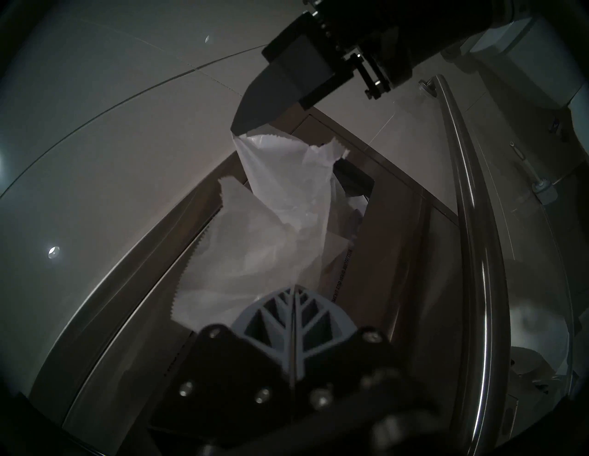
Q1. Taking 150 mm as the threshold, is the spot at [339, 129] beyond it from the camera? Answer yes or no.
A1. Yes

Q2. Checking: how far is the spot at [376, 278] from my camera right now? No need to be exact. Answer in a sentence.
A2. In camera coordinates, the spot at [376, 278] has a depth of 195 mm.

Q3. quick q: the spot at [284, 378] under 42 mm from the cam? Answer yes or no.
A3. No

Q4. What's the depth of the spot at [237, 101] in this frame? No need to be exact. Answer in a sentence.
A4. The range from the camera to the spot at [237, 101] is 240 mm.

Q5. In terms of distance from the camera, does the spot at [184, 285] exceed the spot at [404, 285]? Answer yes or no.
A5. No

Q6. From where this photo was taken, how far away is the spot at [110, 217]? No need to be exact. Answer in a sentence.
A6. The spot at [110, 217] has a depth from the camera of 134 mm.

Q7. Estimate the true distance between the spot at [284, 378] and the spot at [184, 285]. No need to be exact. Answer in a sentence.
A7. The direct distance between the spot at [284, 378] and the spot at [184, 285] works out to 91 mm.

